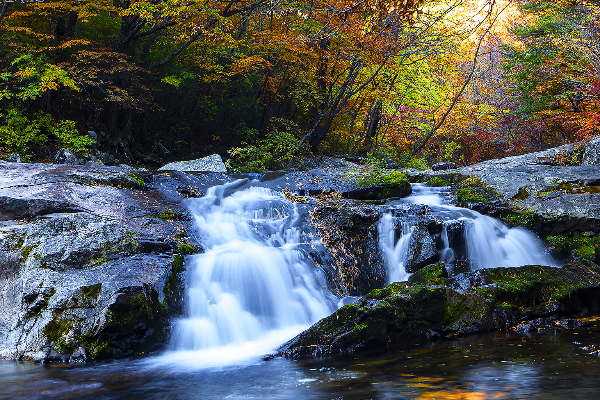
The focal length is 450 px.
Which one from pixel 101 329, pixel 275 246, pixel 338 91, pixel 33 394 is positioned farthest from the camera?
pixel 338 91

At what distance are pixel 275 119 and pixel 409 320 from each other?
13065 millimetres

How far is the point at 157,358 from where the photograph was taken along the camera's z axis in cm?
568

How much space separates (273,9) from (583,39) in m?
14.0

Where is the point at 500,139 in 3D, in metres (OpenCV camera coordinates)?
(11.18, -3.38, 26.19)

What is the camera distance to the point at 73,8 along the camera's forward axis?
12.1 meters

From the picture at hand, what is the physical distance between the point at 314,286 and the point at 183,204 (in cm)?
348

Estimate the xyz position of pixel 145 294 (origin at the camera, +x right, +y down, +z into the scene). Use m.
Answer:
(-2.03, 1.24, 5.74)

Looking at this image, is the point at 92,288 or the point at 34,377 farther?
the point at 92,288

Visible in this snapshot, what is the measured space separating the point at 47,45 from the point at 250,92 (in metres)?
7.78

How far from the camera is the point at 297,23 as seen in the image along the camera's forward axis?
47.6 feet

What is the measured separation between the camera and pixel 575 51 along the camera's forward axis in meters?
15.4

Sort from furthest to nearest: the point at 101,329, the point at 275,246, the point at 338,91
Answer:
the point at 338,91 → the point at 275,246 → the point at 101,329

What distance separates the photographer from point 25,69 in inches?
476

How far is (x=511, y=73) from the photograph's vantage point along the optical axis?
19.5m

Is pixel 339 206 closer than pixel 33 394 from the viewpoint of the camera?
No

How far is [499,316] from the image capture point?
6.73 metres

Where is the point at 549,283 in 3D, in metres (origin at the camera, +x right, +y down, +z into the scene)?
(3.85, 1.30, 7.25)

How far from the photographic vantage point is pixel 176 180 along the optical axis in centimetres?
1055

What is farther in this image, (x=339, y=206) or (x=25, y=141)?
(x=25, y=141)

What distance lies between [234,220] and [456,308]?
4.73m

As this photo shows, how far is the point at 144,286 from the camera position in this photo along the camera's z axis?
5782 millimetres

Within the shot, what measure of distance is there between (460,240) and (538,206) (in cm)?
214
